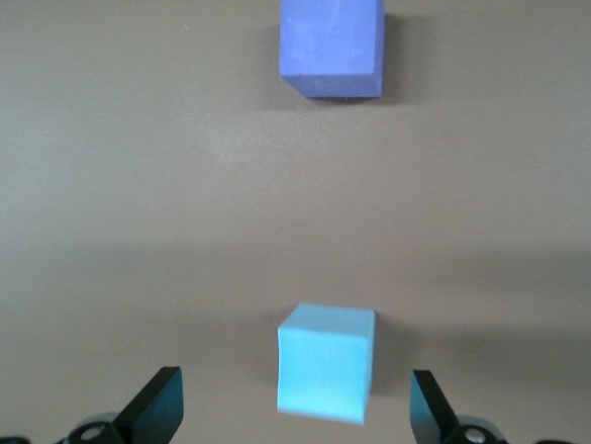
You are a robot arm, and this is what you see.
Prompt: gripper has to go right for the blue block at 324,341?
Response: Yes

Prompt: What distance along the pointing axis separates the jaws from the blue block at 324,341 (cm)? Use a full sentence.
Response: In the gripper's forward direction, the gap from the tips to the blue block at 324,341 measures 9.2 centimetres.

